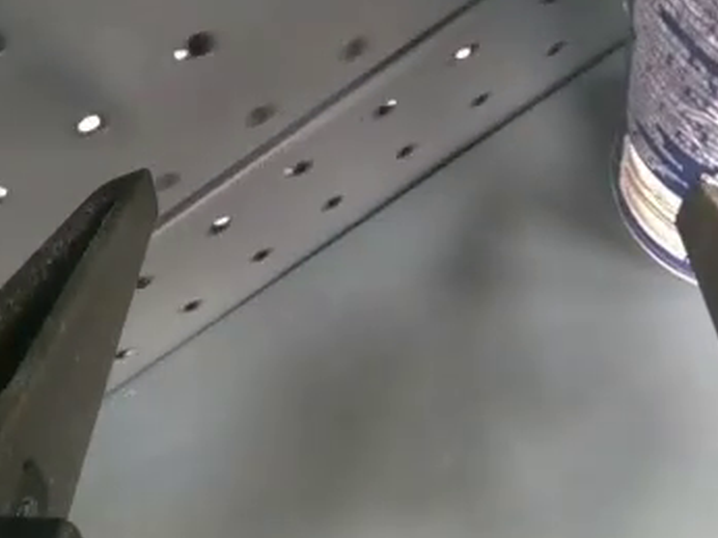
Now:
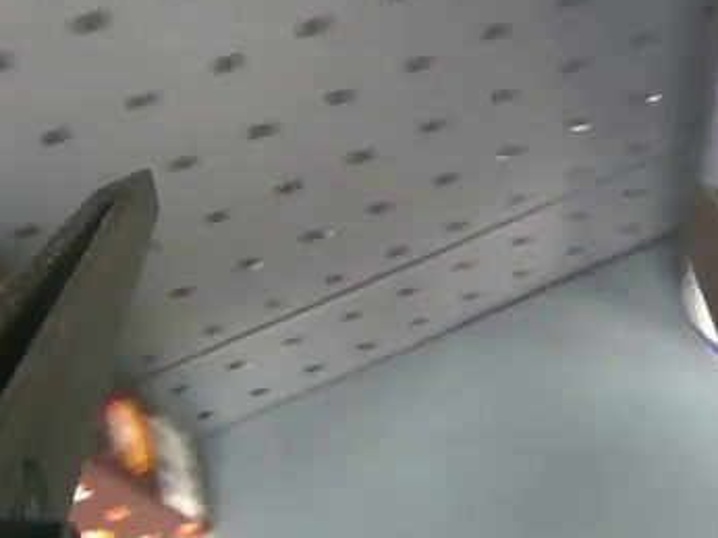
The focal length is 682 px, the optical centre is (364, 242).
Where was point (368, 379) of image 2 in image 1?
[211, 346]
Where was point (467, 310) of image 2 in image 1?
[334, 221]
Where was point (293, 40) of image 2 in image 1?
out of view
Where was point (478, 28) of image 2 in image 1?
out of view
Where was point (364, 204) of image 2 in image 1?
[54, 126]
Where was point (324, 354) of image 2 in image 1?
[128, 335]
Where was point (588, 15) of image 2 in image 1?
out of view
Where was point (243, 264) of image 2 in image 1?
out of view
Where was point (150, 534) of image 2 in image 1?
out of view
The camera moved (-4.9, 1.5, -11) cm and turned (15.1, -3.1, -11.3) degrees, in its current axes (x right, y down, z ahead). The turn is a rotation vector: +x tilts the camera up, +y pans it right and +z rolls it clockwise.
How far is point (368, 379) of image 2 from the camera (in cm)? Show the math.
Same point in image 1: (211, 346)
Lens distortion: small
Corrected for the turn = (211, 346) rotated by (-15.1, 3.1, 11.3) degrees = (203, 507)
Parallax in x = 203 - 368 = -165 px
Pixels from centre = 203 - 364 = -161 px
Depth = (focal length * move right - pixels from centre * move ahead) / parallax = (682 * (-4.9) - (-161) * (-11)) / (-165) = (-3341.8 - 1771) / (-165) = -5112.8 / (-165) = 31.0 cm
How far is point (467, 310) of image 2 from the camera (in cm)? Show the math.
Same point in image 1: (334, 221)
Lens distortion: small
Corrected for the turn = (334, 221) rotated by (-15.1, 3.1, 11.3) degrees = (357, 400)
Parallax in x = 357 - 467 = -110 px
Pixels from centre = 357 - 364 = -7 px
Depth = (focal length * move right - pixels from centre * move ahead) / parallax = (682 * (-4.9) - (-7) * (-11)) / (-110) = (-3341.8 - 77) / (-110) = -3418.8 / (-110) = 31.1 cm
